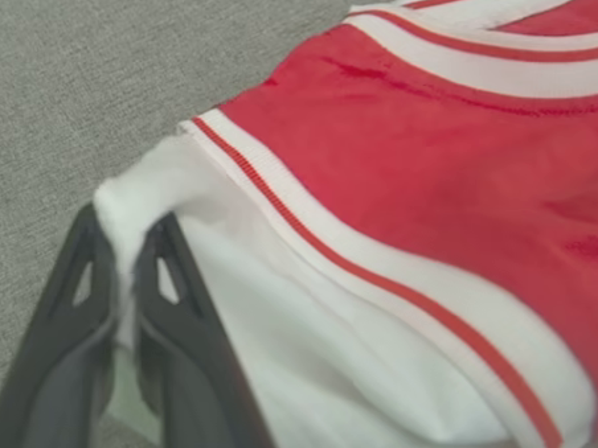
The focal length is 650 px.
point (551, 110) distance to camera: 21.9 cm
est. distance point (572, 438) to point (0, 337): 14.2 cm
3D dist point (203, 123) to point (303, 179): 3.5 cm
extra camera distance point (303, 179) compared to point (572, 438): 3.3 cm
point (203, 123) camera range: 19.7 cm
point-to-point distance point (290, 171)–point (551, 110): 8.2 cm
